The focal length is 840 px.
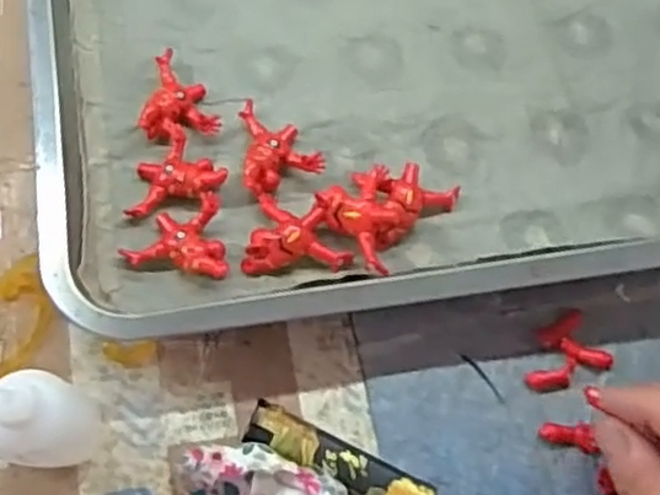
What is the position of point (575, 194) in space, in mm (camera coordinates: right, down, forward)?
(115, -26, 411)

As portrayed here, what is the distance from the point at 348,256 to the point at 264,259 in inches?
1.49

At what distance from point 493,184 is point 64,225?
200 millimetres

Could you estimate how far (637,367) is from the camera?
0.386 meters

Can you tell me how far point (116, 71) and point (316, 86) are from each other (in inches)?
3.94

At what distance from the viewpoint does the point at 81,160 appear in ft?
1.200

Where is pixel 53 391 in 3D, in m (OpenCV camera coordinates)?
(-0.099, 0.051, 0.292)

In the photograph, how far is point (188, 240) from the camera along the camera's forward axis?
1.183 ft

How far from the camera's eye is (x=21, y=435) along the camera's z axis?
0.282 m

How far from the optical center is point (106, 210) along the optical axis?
373 millimetres

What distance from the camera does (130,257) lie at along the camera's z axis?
36.0 cm

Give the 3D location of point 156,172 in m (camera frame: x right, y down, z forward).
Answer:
(-0.080, -0.035, 0.377)

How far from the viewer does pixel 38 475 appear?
0.337 m

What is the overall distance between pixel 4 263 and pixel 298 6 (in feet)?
0.650

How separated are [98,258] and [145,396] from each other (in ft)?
0.206

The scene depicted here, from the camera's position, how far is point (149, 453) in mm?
346

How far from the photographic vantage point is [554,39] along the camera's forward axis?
44.2 centimetres
